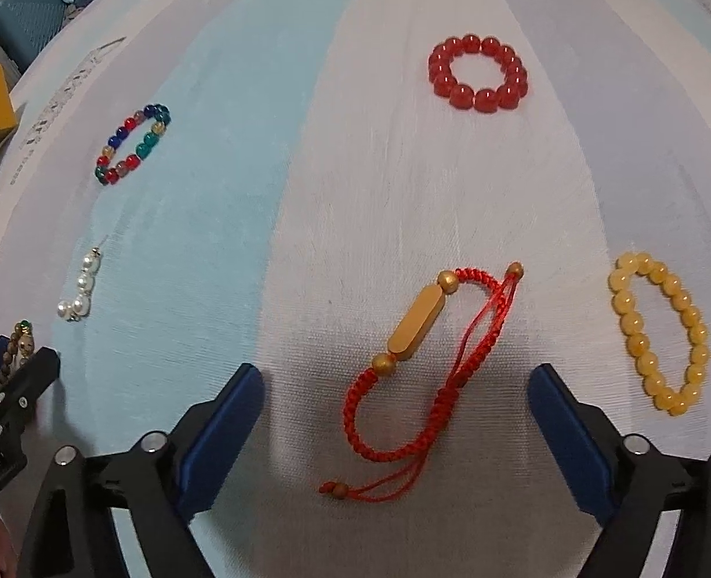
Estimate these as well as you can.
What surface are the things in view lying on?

They are lying on a cloth with wide pale stripes in light blue, grey and off-white.

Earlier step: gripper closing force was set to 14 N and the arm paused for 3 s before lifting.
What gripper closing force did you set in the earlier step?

14 N

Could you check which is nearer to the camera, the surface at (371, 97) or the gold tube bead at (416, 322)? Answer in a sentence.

Looking at the surface at (371, 97) and the gold tube bead at (416, 322), what sits nearer the lens is the gold tube bead at (416, 322).

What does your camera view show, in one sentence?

Your gripper is open over a striped cloth with a number of beaded and braided bracelets laid out on it.

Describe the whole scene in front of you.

Several bracelets and strings of beads are spread out on a striped cloth, with a red braided cord bracelet with gold-coloured beads in the middle. Around it are a red beaded bracelet, a yellow one, a multicoloured one and a short string of white pearl-like beads. Dark gripper fingers with blue pads reach in from the bottom of the view.

